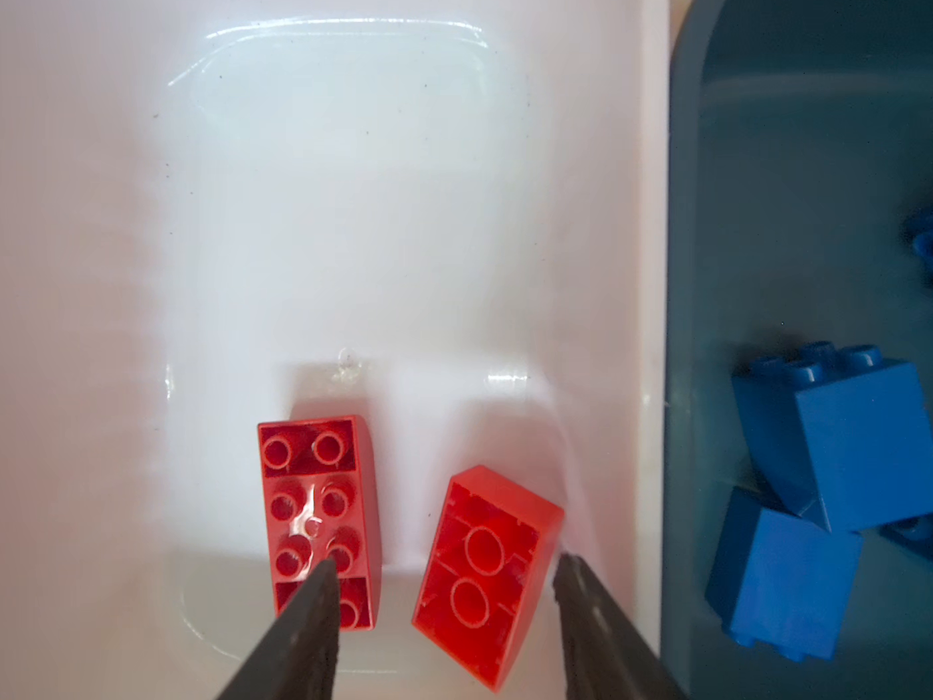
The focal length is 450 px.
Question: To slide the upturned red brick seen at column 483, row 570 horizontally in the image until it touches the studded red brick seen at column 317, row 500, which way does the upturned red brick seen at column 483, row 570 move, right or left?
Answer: left

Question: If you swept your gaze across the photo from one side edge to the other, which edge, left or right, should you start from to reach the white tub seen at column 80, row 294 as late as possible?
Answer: right

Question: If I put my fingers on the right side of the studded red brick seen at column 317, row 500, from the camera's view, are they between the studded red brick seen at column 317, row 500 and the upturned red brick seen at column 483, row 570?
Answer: yes

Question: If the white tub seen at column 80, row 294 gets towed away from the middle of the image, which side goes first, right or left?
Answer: left

